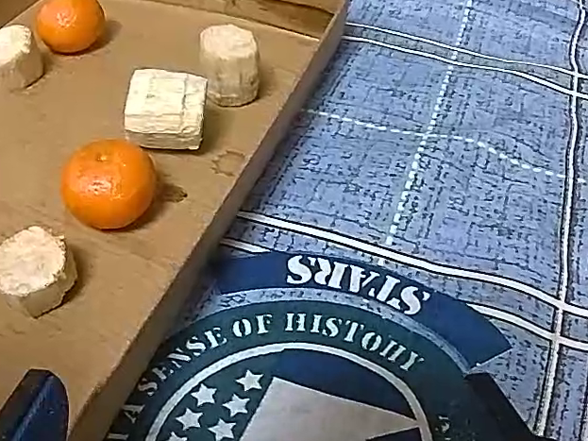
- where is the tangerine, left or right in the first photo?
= left
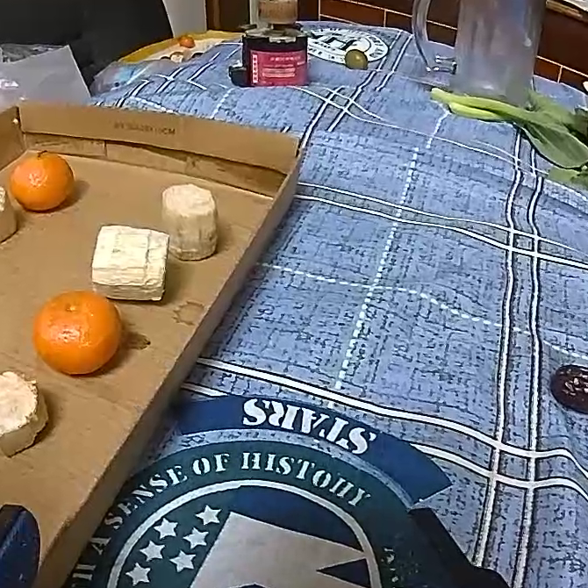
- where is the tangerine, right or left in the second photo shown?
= left
